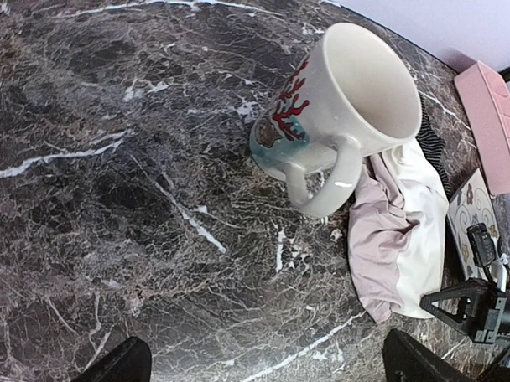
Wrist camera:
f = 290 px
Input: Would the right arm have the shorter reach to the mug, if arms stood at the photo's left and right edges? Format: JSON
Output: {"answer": "yes"}
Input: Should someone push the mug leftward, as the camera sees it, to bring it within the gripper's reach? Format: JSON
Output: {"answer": "yes"}
